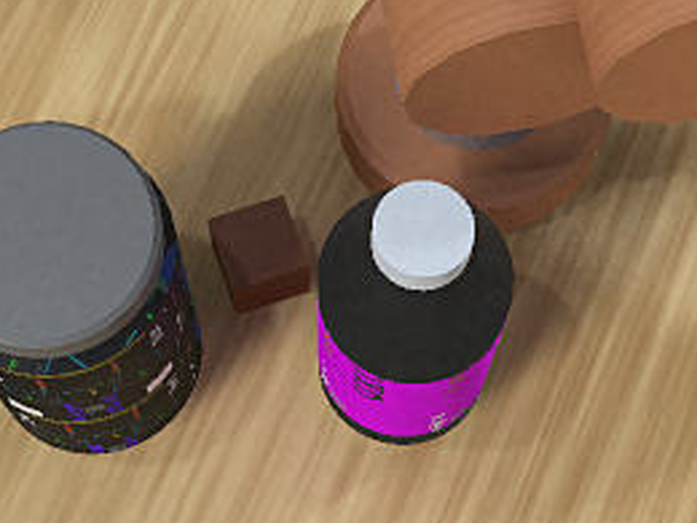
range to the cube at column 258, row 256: 0.616 metres
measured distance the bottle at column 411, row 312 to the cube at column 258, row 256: 0.119 metres
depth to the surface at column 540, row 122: 0.573 metres
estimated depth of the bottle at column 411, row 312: 0.510 metres
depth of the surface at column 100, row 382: 0.528 metres
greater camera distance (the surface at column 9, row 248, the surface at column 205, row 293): the surface at column 205, row 293
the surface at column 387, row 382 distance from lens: 0.542 metres
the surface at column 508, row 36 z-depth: 0.504 metres
